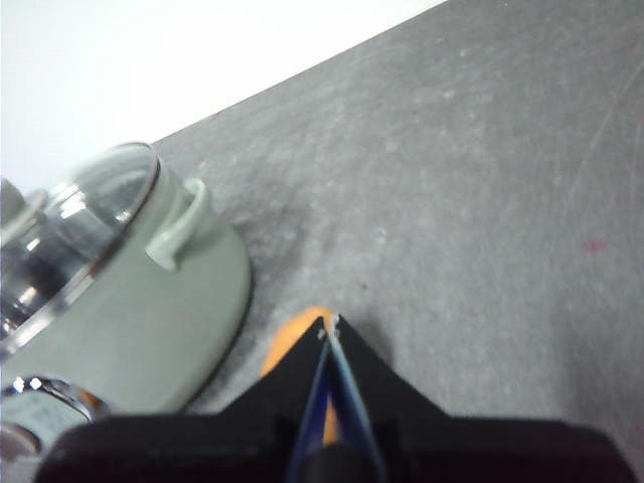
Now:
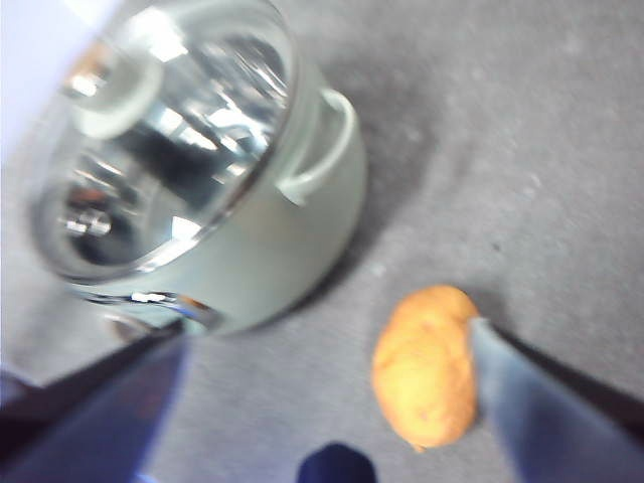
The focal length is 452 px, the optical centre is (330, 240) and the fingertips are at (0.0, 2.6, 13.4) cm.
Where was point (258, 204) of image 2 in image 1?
[123, 268]
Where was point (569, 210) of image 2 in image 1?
[411, 241]
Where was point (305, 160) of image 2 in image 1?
[166, 227]
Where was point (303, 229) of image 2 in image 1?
[180, 296]
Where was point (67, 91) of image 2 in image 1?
out of view
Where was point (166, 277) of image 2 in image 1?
[35, 357]
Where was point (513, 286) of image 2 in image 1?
[382, 309]
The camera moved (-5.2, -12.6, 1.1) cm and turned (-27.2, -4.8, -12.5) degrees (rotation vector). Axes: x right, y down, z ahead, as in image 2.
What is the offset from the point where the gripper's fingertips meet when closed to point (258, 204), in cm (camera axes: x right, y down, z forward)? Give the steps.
Match in image 1: (123, 268)
Lens distortion: small
Without the rotation = (123, 268) rotated by (27.2, 4.8, 12.5) degrees = (171, -1)
Parallax in y = -1 − 204 = -205 px
Pixels from centre = -1 − 240 = -241 px
Depth = (focal length × move down − pixels from centre × move ahead) / parallax = (452 × (-12.6) − (-241) × 1.1) / (-205) = (-5695.2 − (-265.1)) / (-205) = -5430.1 / (-205) = 26.5 cm
Right of the camera = (x − centre x) × depth / focal length = (258 − 330) × 26.5 / 452 = -4.2 cm
Down from the camera = (y − centre y) × depth / focal length = (204 − 240) × 26.5 / 452 = -2.1 cm
Offset = (right, down, depth) − fingertips = (-4.2, -2.1, 26.5) − (0.0, 2.6, 13.4) = (-4.2, -4.7, 13.1) cm
Would the fingertips close on that exact spot? no
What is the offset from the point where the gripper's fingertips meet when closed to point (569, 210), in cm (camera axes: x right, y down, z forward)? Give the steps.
Match in image 1: (411, 241)
Lens distortion: small
Without the rotation = (411, 241) rotated by (27.2, 4.8, 12.5) degrees = (486, 34)
Parallax in y = 34 − 210 = -176 px
Pixels from centre = 34 − 240 = -206 px
Depth = (focal length × move down − pixels from centre × move ahead) / parallax = (452 × (-12.6) − (-206) × 1.1) / (-176) = (-5695.2 − (-226.6)) / (-176) = -5468.6 / (-176) = 31.1 cm
Right of the camera ≈ 16.3 cm
Down from the camera ≈ -2.0 cm
Offset = (right, down, depth) − fingertips = (16.3, -2.0, 31.1) − (0.0, 2.6, 13.4) = (16.3, -4.6, 17.7) cm
Would the fingertips close on that exact spot? no
